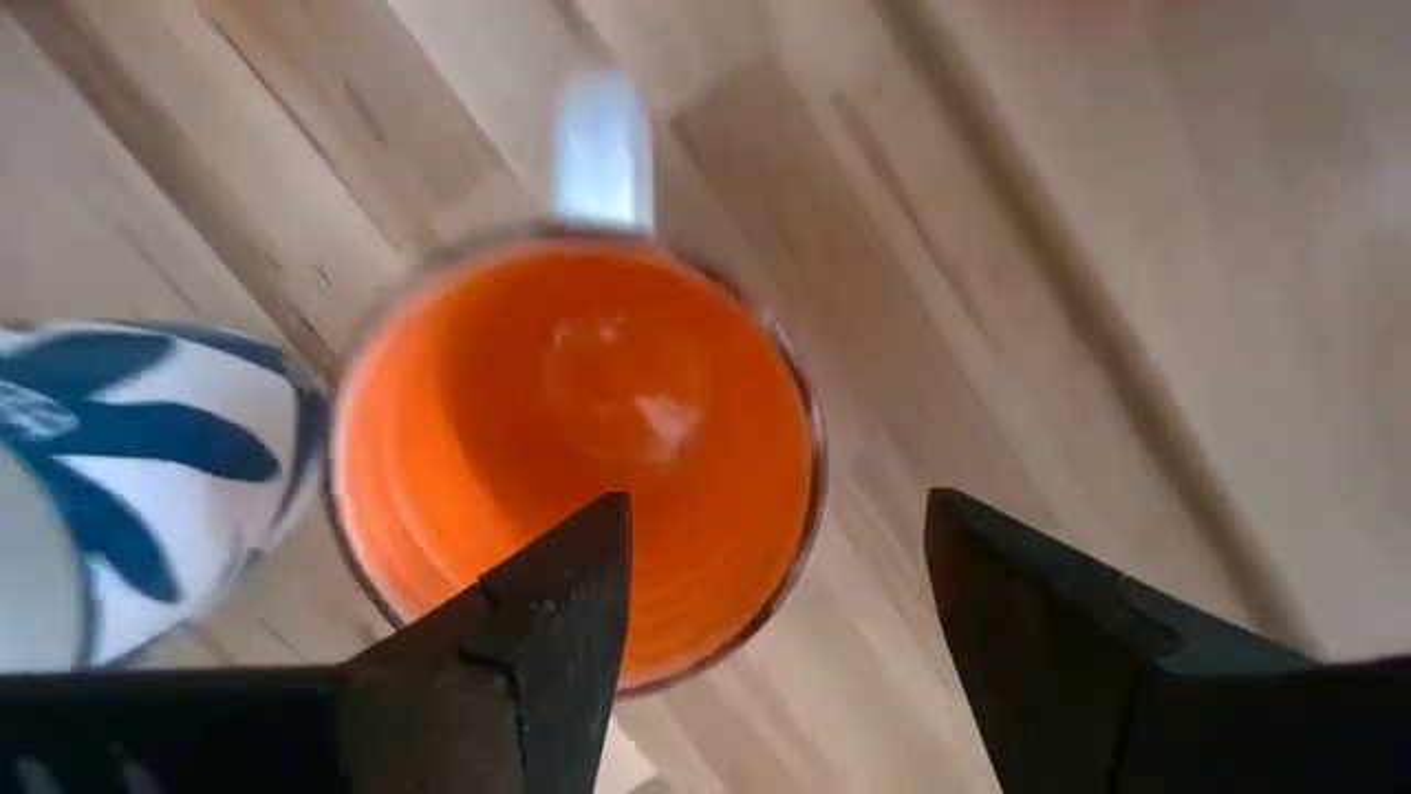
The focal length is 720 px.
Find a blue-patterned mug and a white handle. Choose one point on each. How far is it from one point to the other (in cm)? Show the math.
Blue-patterned mug: at (164, 417), depth ≈ 15.0 cm
White handle: at (605, 129), depth ≈ 21.3 cm
Difference across the image ≈ 11.9 cm
Depth difference = 21.3 - 15.0 = 6.3 cm
Straight-line distance = sqrt(difference across the image^2 + depth difference^2) = sqrt(11.9^2 + 6.3^2) = 13.5 cm
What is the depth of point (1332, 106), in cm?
17.3
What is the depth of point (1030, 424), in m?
0.23
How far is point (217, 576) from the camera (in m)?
0.16
